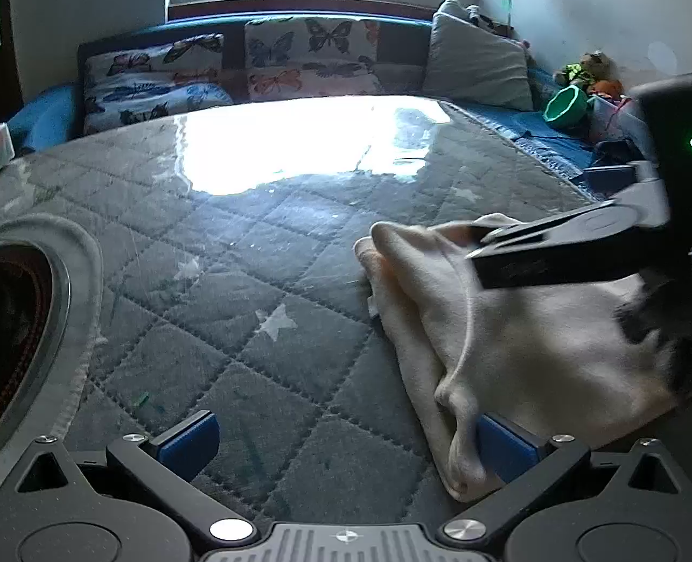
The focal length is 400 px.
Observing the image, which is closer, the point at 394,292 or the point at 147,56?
the point at 394,292

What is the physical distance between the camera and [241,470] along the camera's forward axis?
14.6cm

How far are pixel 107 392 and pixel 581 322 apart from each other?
250 millimetres

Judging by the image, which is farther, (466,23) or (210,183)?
(466,23)

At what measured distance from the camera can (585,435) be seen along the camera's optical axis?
0.149 metres

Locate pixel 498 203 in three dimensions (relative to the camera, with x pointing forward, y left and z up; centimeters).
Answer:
(33.2, -13.4, 7.1)

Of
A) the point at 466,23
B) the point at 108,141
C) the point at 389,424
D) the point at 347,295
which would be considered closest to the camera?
the point at 389,424

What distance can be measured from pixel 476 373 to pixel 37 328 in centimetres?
24.9

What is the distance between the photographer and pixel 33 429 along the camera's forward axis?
14.4cm

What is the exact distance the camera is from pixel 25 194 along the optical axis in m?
0.313

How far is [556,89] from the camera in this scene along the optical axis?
67.91 inches

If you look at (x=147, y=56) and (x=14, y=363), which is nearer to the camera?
(x=14, y=363)

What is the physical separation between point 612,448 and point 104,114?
5.413 feet

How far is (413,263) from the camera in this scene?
0.666 feet

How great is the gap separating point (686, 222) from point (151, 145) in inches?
17.92

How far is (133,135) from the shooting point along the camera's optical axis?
1.347 feet

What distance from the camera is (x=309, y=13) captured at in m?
1.685

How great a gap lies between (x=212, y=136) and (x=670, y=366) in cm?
44.2

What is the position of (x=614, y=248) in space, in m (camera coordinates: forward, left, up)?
(0.135, -0.107, 0.016)

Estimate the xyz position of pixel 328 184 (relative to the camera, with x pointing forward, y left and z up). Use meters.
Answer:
(0.326, 0.014, 0.080)

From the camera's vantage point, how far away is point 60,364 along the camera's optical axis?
0.174m

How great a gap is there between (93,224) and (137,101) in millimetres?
1331

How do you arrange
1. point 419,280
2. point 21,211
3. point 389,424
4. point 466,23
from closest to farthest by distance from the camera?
1. point 389,424
2. point 419,280
3. point 21,211
4. point 466,23
